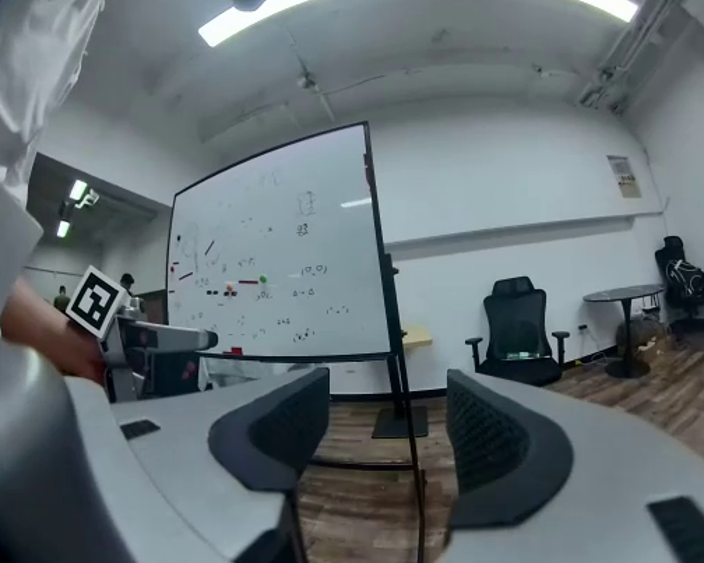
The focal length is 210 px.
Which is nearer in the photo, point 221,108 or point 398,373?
point 398,373

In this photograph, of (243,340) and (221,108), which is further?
(221,108)

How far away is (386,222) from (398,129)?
1.113 metres

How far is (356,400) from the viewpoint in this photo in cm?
205.6

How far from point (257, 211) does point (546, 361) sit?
1844 millimetres

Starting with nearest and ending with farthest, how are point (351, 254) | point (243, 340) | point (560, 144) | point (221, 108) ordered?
point (351, 254) → point (243, 340) → point (560, 144) → point (221, 108)

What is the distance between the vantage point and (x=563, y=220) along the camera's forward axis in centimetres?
139.0

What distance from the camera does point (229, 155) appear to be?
2671 millimetres

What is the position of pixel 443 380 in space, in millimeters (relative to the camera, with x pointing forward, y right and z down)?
(1790, 838, 959)

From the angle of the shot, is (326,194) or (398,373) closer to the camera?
(326,194)

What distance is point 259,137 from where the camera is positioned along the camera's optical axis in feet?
8.001

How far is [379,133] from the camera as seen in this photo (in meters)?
1.999

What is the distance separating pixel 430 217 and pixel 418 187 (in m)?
0.328

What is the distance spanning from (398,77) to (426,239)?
1.752 meters

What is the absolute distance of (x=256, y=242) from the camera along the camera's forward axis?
0.861 m

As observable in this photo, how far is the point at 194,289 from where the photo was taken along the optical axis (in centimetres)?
97.4

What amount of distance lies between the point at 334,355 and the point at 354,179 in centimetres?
64.3

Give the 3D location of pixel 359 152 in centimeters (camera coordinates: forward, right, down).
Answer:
(74.8, 1.8, -50.4)

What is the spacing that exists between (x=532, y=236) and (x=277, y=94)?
10.465 feet

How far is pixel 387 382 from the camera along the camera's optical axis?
198.0 centimetres

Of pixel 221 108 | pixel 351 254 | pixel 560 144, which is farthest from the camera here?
pixel 221 108

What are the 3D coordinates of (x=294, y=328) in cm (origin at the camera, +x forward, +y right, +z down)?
(78.0, -21.6, 17.6)

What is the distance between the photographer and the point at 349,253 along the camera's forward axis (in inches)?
28.78
